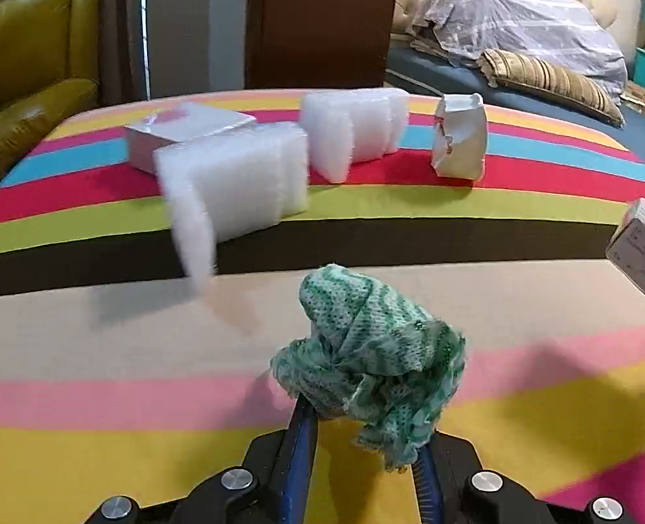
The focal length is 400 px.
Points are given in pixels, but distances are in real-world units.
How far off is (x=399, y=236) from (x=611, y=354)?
0.14 m

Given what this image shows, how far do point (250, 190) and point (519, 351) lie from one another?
0.15 meters

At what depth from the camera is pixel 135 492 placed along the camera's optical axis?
0.11 m

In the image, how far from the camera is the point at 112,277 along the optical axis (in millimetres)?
194

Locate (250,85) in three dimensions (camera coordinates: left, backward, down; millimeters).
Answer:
(138, -683, -328)

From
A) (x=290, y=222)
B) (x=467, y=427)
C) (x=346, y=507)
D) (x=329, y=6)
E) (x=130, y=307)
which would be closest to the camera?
(x=346, y=507)

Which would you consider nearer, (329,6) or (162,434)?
(162,434)

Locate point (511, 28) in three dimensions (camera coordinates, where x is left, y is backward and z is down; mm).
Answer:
(-794, -1406, -1070)

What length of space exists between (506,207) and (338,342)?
21.4cm

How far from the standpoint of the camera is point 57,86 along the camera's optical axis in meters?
0.89

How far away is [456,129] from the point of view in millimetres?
253

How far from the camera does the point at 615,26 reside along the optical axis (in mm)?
2098

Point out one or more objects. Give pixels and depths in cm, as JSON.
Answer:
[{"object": "crumpled green cloth", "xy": [372, 353], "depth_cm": 9.8}]

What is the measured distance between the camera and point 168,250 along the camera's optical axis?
0.694 ft

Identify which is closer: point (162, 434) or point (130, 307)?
point (162, 434)

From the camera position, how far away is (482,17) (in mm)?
1377

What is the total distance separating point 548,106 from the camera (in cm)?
112.9
